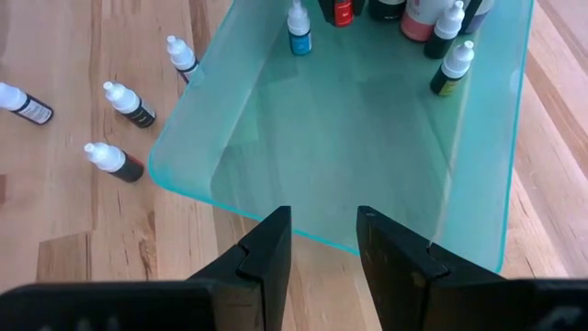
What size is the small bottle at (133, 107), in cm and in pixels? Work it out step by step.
Actual size ≈ 4.7 cm
Opposite edges: (104, 84), (152, 122)
Size in the image = √((152 − 104)² + (122 − 84)²) = 61 px
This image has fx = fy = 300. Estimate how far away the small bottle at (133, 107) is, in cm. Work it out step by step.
Distance from the camera = focal length × actual size / size in the image = 300 × 4.7 / 61 = 23.1 cm
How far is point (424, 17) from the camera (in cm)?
24.3
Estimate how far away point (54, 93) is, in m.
0.268
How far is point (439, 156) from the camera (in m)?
0.226
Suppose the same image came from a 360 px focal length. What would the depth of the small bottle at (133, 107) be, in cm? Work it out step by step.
Distance from the camera = focal length × actual size / size in the image = 360 × 4.7 / 61 = 27.7 cm
